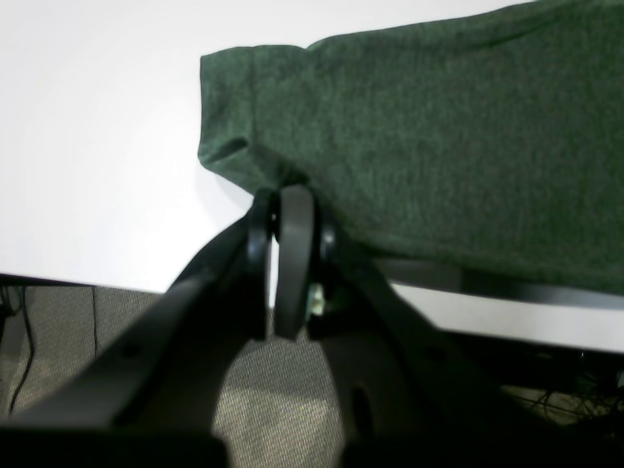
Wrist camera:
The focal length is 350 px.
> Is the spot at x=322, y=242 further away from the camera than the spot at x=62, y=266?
No.
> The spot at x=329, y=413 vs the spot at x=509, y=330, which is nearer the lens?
Checking the spot at x=329, y=413 against the spot at x=509, y=330, the one with less depth is the spot at x=509, y=330.
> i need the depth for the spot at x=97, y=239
The photo places the spot at x=97, y=239 at a depth of 14.3 centimeters.
